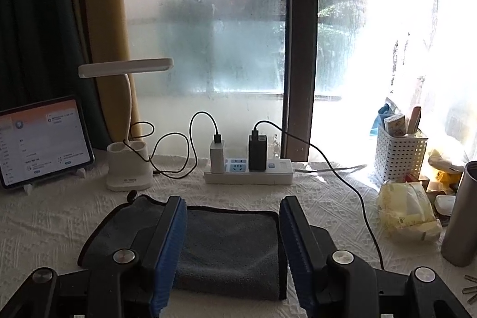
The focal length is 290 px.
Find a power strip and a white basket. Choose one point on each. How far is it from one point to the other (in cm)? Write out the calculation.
Power strip: at (278, 173), depth ≈ 58.6 cm
White basket: at (398, 156), depth ≈ 51.8 cm
Offset across the image ≈ 25.1 cm
Depth offset = 58.6 - 51.8 = 6.8 cm
Total distance = √(offset across the image² + depth offset²) = √(25.1² + 6.8²) = 26.0 cm
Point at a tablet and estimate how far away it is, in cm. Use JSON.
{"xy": [38, 141], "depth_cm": 54.5}
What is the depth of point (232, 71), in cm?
75.1
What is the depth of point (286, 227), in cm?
10.1
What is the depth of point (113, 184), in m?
0.559
